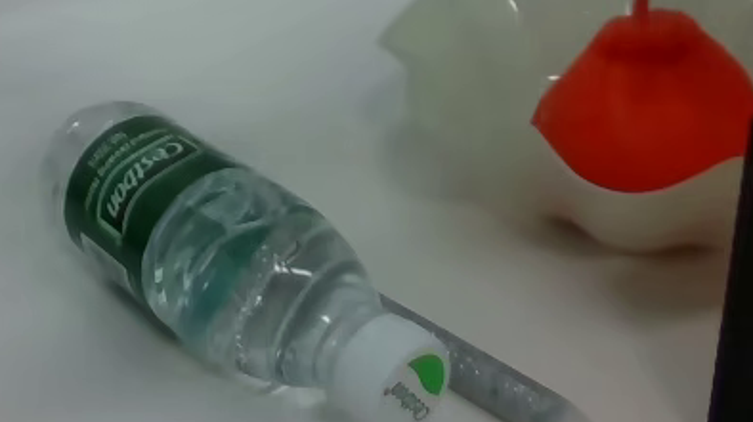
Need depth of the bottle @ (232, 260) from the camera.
around 354 millimetres
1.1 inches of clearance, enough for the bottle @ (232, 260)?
no
